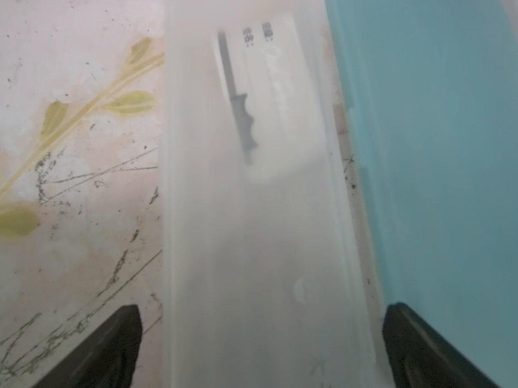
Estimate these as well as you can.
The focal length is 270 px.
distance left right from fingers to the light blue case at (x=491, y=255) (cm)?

Roughly 8.3cm to the right for the light blue case at (x=491, y=255).

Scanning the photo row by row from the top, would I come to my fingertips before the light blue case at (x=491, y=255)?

No.

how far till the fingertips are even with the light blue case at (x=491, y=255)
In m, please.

Roughly 0.013m ahead of the tips.

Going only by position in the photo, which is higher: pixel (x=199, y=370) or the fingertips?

The fingertips are higher in the photo.

